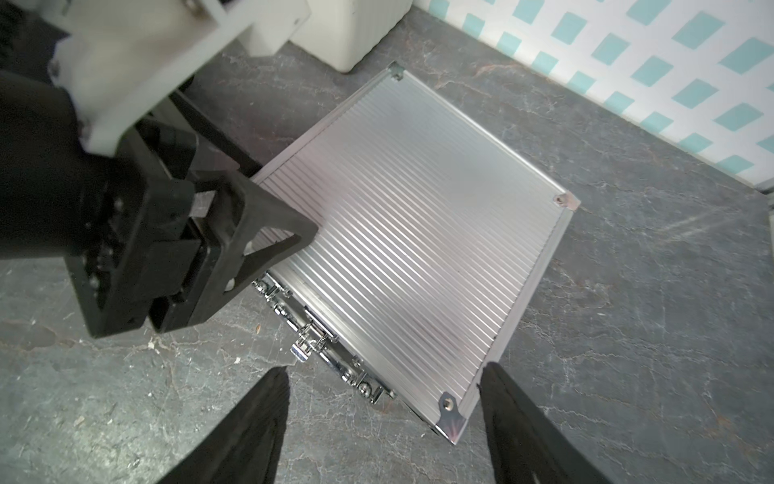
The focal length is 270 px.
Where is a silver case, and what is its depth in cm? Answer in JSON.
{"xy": [442, 217], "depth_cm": 21.3}
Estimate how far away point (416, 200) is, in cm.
21.5
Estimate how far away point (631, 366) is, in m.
0.255
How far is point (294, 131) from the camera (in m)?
0.293
